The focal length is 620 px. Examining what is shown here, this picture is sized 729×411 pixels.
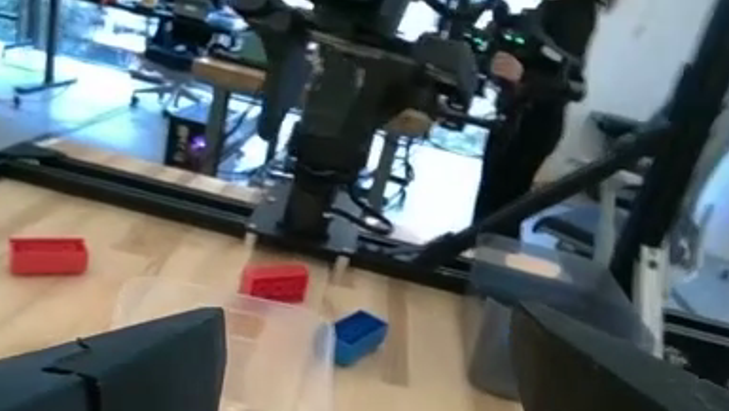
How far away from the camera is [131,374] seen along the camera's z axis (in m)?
0.068

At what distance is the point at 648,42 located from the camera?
403.4cm

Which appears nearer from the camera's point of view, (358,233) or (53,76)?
(358,233)

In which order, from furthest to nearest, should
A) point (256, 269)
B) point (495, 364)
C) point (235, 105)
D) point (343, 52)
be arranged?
1. point (235, 105)
2. point (256, 269)
3. point (495, 364)
4. point (343, 52)

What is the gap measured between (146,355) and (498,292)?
2.015 feet

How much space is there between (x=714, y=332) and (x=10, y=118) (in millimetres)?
3816

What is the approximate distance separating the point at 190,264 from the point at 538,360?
1.830ft

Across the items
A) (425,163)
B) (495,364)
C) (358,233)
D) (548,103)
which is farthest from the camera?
(425,163)

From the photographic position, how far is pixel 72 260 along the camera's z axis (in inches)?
20.83

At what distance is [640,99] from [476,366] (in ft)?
13.229

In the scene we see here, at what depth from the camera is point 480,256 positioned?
0.674 metres

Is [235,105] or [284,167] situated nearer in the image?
[284,167]

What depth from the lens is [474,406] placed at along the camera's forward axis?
0.508m

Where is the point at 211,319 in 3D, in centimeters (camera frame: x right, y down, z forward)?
(-2.5, 1.8, 9.7)

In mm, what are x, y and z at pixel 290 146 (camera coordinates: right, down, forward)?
(-82, -64, 670)

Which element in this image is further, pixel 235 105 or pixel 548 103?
pixel 235 105

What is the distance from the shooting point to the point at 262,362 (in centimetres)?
48.3

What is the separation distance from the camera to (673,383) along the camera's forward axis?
7.6 centimetres

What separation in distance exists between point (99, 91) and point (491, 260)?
4.377 metres

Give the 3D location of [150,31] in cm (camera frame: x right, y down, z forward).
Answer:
(-133.7, -108.6, 374.9)

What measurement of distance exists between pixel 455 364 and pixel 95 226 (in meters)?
0.398

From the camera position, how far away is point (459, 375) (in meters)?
0.547

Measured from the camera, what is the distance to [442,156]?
3689 mm
